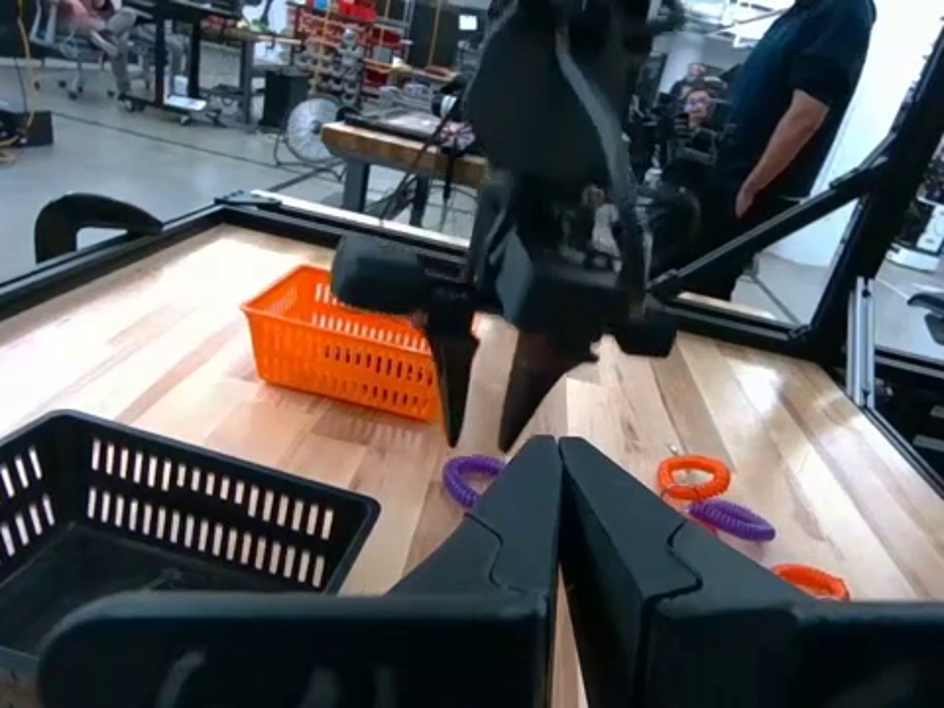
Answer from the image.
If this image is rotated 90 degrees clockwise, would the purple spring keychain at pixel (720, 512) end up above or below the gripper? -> below
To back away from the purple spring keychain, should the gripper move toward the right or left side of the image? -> left
